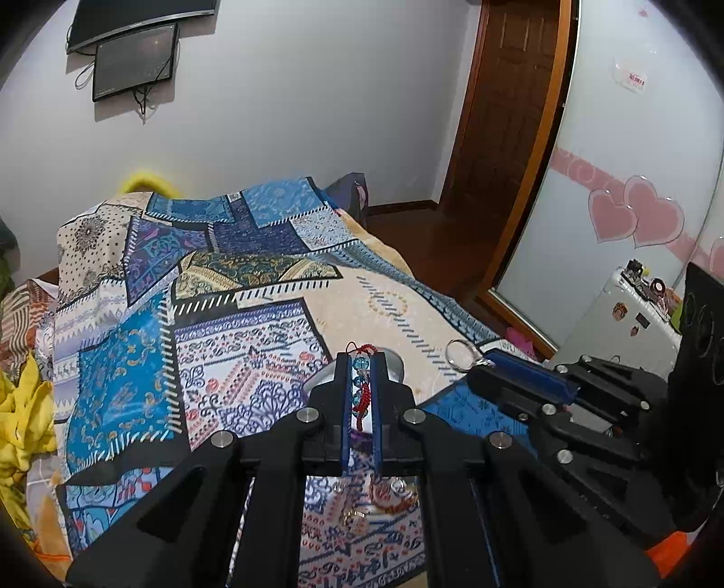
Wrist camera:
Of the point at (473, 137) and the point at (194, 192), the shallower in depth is the point at (194, 192).
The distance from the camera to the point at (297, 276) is 15 inches.
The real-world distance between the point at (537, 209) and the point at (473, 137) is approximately 41 inches.
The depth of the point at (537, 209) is 38 inches.
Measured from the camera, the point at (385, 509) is 7 inches away.
